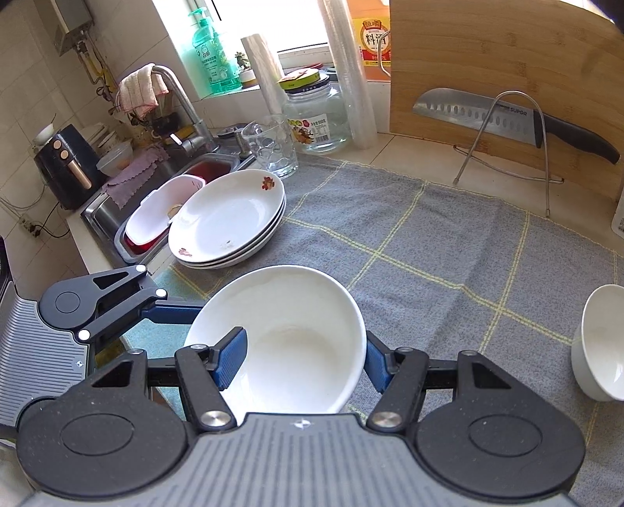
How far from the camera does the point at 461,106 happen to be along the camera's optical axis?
28.5cm

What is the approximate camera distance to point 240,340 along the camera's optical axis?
12.4 centimetres

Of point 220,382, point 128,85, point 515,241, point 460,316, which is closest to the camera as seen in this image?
point 220,382

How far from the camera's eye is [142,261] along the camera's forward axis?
1.445ft

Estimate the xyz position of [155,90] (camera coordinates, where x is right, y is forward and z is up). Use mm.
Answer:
(-358, 543, 433)

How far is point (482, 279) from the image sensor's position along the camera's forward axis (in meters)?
0.26

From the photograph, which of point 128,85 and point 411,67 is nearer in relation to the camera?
point 411,67

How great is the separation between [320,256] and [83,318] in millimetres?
256

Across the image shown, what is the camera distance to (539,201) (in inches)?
11.23

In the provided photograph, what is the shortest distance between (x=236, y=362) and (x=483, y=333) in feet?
0.73

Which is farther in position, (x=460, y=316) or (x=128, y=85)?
(x=128, y=85)

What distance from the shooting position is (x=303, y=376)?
0.15 metres

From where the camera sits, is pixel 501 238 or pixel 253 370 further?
pixel 501 238

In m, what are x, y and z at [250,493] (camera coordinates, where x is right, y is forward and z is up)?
(-0.008, 0.035, -0.036)

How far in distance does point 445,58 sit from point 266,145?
11.59 inches

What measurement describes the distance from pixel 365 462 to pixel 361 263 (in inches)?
11.03

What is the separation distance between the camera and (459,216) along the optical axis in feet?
1.02

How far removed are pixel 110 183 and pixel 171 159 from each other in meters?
0.24

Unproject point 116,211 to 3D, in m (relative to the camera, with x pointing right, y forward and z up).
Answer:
(-0.645, 0.847, 0.198)

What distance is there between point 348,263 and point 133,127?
3.687ft

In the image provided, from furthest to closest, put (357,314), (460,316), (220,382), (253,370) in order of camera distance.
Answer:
(460,316), (253,370), (357,314), (220,382)

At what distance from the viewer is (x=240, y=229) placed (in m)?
0.40

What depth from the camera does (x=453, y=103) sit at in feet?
0.95
